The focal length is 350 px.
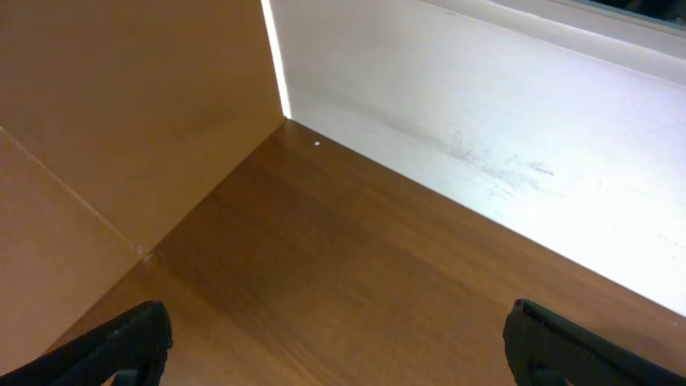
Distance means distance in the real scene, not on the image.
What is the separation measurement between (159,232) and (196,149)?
0.562 feet

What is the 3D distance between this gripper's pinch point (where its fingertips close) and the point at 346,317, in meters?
0.516

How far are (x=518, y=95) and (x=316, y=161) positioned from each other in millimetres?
419

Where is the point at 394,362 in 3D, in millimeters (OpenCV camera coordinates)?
(80, 265, 544)

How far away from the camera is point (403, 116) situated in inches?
24.83

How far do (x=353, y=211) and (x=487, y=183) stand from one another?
0.256m

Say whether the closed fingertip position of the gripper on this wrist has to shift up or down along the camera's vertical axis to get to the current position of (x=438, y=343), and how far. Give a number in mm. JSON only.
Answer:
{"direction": "down", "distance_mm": 208}

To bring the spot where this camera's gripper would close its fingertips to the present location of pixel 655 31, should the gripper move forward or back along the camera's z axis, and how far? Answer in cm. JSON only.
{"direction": "forward", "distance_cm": 27.3}

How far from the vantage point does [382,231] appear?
0.673 m

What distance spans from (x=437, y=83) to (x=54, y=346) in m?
0.746

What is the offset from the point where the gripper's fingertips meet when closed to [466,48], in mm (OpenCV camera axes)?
(171, -234, 383)

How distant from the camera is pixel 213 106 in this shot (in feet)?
2.088

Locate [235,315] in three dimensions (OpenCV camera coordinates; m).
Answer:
(-0.182, 0.204, 0.580)

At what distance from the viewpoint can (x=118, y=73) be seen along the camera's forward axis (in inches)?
18.64

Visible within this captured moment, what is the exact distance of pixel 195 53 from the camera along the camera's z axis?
55.9 centimetres

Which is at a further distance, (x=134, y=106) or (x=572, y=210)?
(x=572, y=210)

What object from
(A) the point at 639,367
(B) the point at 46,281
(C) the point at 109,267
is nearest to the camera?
(A) the point at 639,367

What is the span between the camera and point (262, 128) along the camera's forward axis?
77.9 centimetres

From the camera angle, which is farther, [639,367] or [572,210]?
[572,210]

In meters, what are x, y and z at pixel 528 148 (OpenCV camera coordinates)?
(0.284, -0.070, 0.532)

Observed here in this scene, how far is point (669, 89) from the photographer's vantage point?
382mm

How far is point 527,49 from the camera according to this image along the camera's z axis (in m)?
0.434

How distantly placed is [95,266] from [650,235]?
87.3 centimetres

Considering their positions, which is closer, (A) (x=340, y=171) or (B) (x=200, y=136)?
(B) (x=200, y=136)

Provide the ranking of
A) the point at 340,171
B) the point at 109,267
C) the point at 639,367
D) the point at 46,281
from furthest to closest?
the point at 340,171, the point at 109,267, the point at 46,281, the point at 639,367

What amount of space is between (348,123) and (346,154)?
7.6 cm

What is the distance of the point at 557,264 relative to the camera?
25.18 inches
